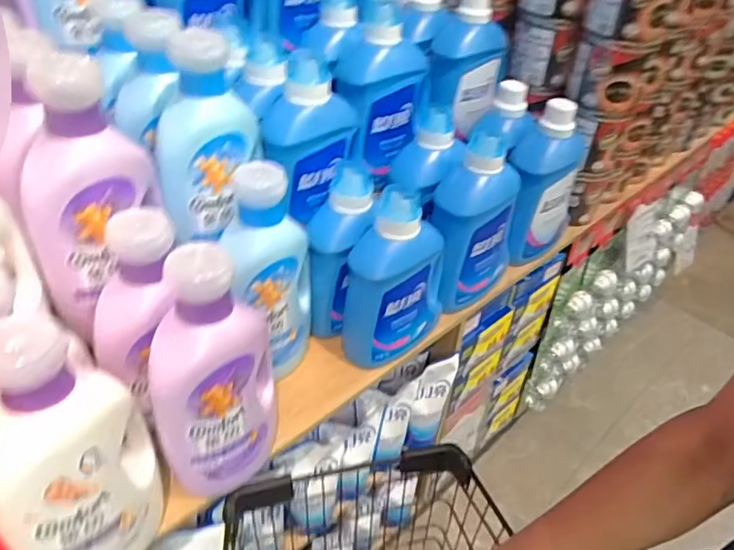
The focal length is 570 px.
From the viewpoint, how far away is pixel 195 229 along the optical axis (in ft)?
2.364

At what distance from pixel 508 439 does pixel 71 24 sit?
4.585 ft

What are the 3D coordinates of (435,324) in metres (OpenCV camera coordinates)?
(0.111, 0.081, 0.918)

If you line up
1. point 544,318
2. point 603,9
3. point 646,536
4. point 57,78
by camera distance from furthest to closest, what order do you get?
point 544,318, point 603,9, point 57,78, point 646,536

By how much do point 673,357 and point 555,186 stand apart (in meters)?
1.220

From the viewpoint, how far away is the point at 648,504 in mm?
400

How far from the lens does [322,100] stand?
30.53 inches

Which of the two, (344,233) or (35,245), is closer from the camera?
(35,245)

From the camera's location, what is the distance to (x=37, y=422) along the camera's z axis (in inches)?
19.01

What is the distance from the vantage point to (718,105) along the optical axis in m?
1.660

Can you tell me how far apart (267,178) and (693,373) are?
1.717 m

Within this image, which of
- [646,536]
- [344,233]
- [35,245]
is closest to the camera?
[646,536]

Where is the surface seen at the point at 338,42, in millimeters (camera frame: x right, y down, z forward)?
(-48, -390, 958)

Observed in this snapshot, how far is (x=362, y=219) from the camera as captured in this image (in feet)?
2.636

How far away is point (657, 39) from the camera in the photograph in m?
1.029

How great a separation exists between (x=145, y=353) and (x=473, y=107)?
76.4 centimetres

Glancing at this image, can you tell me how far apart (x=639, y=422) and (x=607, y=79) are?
1.164 metres

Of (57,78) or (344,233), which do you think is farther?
(344,233)

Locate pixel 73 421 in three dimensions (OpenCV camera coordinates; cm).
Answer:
(-24.7, 12.3, 49.2)

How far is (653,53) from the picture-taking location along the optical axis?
1046 millimetres

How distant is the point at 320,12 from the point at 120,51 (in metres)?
0.352

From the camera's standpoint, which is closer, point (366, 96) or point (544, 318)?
point (366, 96)

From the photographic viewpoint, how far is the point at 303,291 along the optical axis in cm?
82.0
